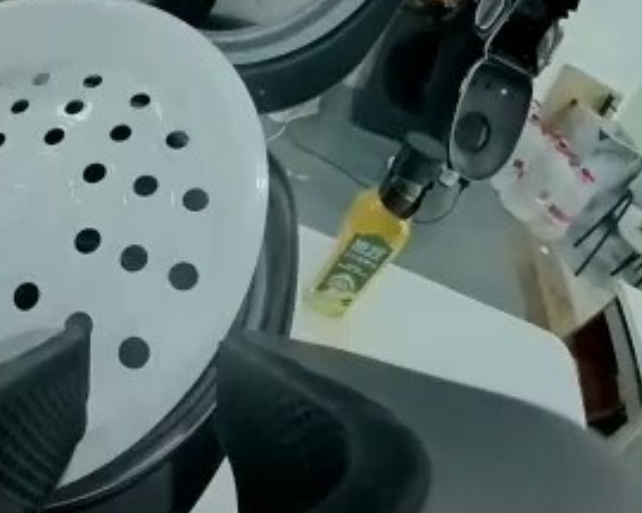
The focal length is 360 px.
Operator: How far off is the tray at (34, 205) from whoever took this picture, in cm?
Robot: Around 11.9 cm.
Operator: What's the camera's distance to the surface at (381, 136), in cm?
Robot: Around 220.3 cm.
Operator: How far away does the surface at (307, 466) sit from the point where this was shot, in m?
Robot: Around 0.086 m.
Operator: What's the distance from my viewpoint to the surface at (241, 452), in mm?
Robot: Around 109 mm.
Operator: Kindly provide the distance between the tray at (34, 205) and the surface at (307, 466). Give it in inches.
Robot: Around 5.5 in.
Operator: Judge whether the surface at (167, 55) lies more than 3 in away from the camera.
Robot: Yes.
